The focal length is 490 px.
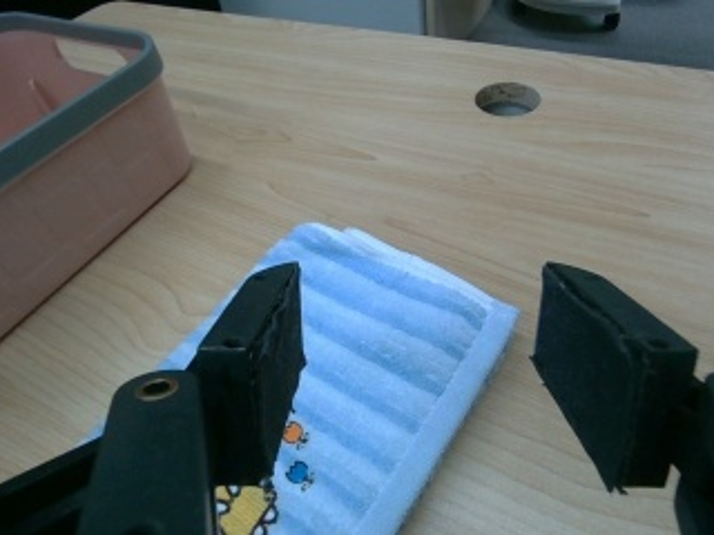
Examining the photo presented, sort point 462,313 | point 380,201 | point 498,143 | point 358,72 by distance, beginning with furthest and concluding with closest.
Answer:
point 358,72 > point 498,143 > point 380,201 > point 462,313

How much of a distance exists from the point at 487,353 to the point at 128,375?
6.96 inches

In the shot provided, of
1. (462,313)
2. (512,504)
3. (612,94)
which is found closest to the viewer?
(512,504)

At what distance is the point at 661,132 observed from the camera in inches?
12.45

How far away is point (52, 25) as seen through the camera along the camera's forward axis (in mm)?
353

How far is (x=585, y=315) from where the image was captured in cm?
8.0

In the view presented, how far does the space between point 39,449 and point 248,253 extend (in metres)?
0.14

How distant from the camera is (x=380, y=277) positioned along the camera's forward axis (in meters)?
0.24

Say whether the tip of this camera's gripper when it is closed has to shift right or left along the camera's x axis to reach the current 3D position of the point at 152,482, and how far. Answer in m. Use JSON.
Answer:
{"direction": "left", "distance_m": 0.035}

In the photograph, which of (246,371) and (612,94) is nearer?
(246,371)

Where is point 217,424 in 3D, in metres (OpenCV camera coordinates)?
(-0.020, 0.023, 0.072)

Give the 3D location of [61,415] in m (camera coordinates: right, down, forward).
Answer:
(-0.142, 0.071, 0.239)

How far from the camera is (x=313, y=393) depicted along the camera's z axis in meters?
0.21

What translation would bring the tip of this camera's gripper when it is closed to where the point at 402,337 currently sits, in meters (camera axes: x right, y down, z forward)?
(0.007, 0.025, 0.102)

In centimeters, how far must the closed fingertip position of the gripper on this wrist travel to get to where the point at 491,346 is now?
10.5

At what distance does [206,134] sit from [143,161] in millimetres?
87

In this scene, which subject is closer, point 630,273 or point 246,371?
point 246,371

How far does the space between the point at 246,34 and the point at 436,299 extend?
1.361 ft

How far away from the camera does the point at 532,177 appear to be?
0.30m

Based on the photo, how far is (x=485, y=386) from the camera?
0.20m

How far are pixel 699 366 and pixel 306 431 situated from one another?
0.570ft

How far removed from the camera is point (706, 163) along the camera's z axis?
0.29 meters

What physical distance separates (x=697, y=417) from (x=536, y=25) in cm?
193.0

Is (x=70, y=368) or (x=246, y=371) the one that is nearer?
(x=246, y=371)

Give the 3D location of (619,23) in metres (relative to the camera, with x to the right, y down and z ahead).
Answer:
(0.898, -0.836, 1.605)

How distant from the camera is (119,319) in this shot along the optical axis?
0.896ft

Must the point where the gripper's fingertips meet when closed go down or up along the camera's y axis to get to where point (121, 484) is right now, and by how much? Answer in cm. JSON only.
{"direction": "down", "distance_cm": 1.6}
